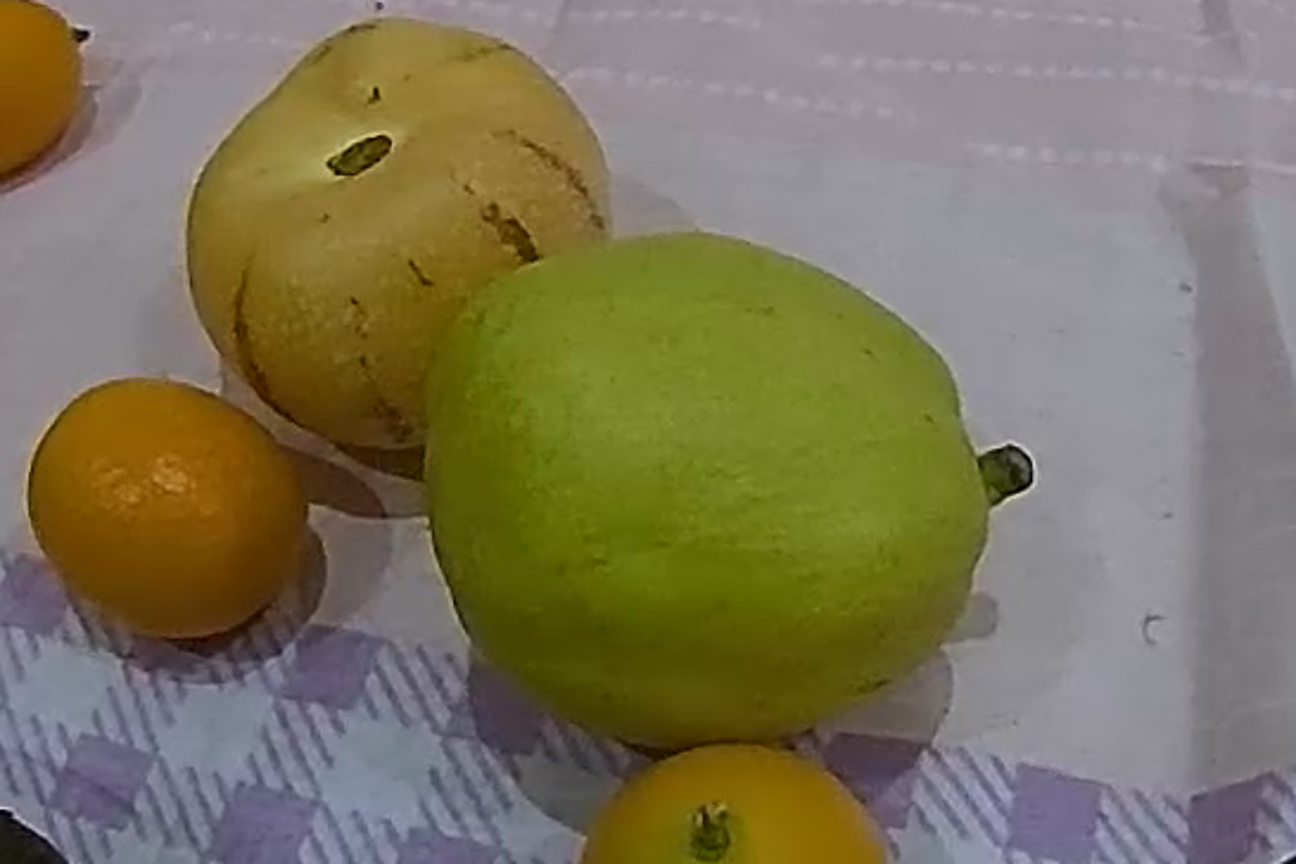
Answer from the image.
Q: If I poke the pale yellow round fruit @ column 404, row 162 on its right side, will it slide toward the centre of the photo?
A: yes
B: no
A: B: no
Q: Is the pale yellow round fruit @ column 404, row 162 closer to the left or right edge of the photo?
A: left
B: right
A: A: left
